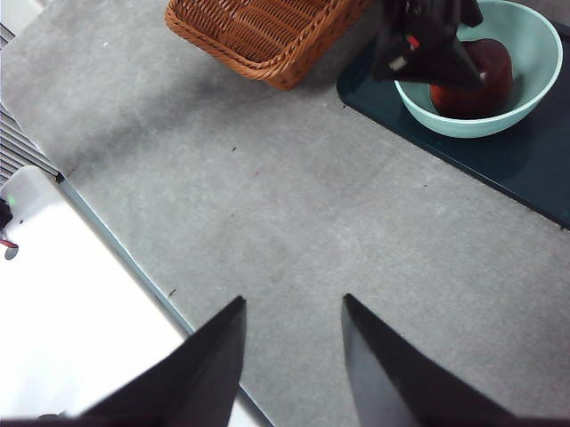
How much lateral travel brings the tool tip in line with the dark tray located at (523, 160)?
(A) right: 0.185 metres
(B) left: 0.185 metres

(A) right: 0.185 metres

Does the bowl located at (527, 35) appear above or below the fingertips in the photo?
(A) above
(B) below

(A) above

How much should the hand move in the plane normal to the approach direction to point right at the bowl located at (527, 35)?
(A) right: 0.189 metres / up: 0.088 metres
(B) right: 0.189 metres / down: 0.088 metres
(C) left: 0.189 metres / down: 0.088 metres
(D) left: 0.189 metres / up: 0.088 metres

(A) right: 0.189 metres / up: 0.088 metres

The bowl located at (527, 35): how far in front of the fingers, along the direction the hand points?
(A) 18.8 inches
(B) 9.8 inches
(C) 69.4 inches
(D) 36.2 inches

(B) 9.8 inches

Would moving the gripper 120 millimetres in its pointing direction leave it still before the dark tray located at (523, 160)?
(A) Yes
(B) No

(A) Yes

